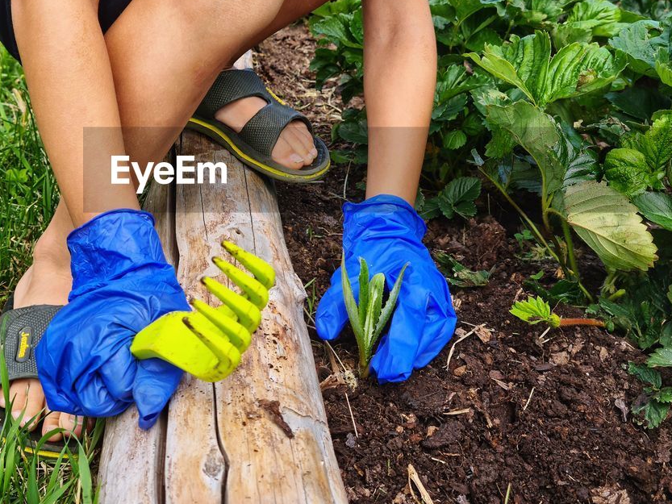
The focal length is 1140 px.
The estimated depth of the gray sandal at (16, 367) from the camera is 1.014m.
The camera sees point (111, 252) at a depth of 0.976m.
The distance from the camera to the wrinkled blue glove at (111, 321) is 0.937m.
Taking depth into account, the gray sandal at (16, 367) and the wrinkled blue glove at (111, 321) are 0.130m apart.
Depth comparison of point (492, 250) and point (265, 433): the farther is point (492, 250).
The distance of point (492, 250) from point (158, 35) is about 0.412m.
